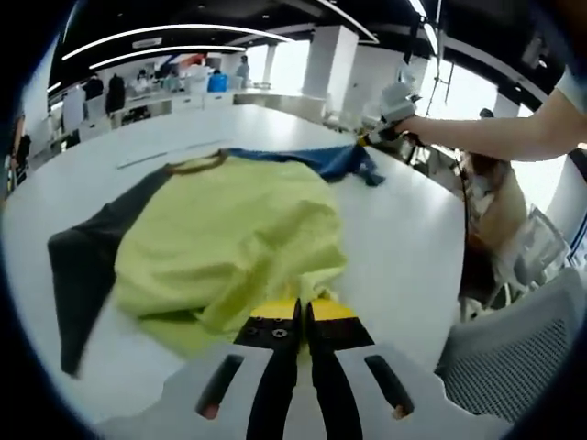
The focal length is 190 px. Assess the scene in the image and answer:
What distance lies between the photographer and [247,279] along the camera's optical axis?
0.460 ft

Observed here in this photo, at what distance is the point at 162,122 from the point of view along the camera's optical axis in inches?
22.26

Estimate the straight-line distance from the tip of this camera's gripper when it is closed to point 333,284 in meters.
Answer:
0.063

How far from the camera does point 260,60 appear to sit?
4.168m

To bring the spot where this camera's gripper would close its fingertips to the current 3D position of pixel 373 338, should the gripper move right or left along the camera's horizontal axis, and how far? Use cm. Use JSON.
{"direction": "right", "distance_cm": 6.6}

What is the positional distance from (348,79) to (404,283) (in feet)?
15.073

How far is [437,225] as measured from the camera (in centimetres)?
29.8

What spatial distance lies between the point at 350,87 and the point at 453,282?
4860 millimetres

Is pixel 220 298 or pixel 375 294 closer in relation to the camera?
pixel 220 298

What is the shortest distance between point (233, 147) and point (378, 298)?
414 millimetres

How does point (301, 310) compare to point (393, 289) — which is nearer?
point (301, 310)

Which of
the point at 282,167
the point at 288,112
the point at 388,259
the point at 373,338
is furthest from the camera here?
the point at 288,112

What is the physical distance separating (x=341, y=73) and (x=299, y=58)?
143.4cm

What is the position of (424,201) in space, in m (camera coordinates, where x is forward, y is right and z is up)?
(0.366, 0.271, 0.034)

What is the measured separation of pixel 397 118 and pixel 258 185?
0.951 ft

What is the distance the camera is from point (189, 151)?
14.26 inches

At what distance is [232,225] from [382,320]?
18.3 cm

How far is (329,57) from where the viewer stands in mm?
2932

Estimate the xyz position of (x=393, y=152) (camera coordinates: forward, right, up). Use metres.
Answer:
(2.221, 1.203, 0.832)

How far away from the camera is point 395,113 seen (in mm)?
301

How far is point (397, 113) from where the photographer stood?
29.8cm

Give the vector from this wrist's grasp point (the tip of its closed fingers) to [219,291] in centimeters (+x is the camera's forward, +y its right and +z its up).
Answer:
(0.8, -6.0, -0.6)

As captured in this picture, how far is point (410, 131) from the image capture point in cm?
31.0

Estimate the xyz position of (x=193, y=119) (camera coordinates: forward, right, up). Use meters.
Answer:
(0.599, -0.419, 0.376)

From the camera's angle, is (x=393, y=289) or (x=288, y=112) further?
(x=288, y=112)

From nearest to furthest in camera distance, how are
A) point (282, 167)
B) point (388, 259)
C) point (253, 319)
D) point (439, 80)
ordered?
point (253, 319)
point (388, 259)
point (282, 167)
point (439, 80)

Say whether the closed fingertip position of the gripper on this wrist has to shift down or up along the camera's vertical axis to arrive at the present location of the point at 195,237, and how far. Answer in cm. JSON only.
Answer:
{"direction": "up", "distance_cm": 2.8}
